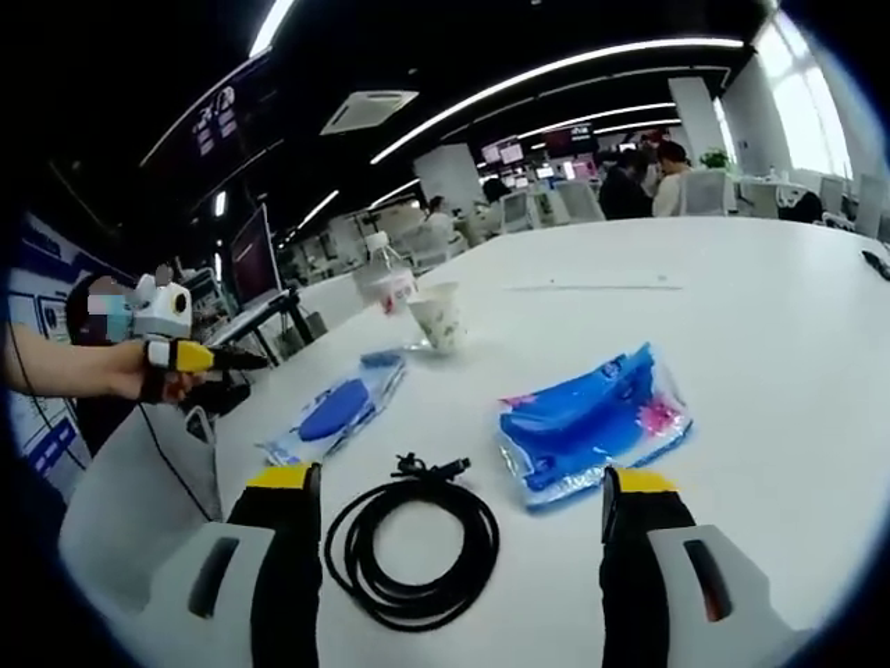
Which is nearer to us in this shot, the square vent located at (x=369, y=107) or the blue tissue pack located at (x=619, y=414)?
The blue tissue pack.
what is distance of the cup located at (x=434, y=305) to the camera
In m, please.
0.340m.
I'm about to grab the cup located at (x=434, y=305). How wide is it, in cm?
5.1cm.
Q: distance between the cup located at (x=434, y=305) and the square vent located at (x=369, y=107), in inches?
136.0in.
